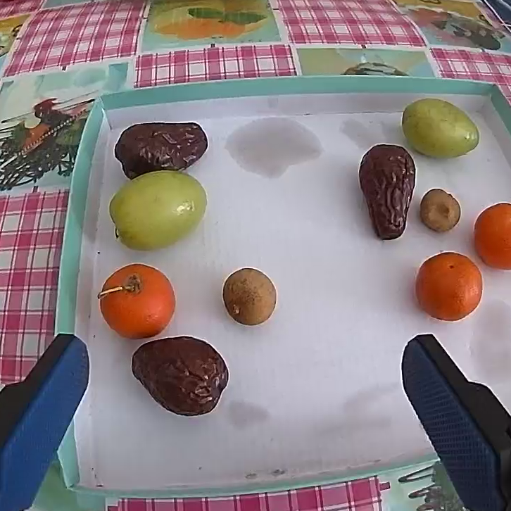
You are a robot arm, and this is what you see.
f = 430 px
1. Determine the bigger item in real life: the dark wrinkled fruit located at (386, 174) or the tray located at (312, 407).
the tray
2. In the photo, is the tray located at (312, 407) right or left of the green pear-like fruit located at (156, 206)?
right
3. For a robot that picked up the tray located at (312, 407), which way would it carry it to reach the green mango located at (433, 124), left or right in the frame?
right
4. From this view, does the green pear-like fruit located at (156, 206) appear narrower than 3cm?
no
